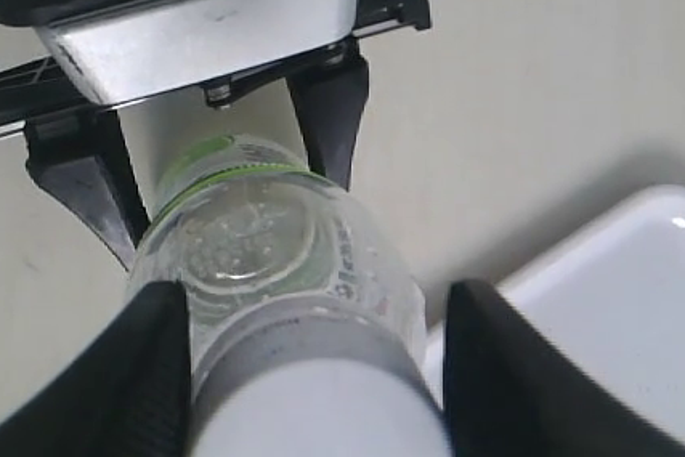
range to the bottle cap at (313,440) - 9.8 cm
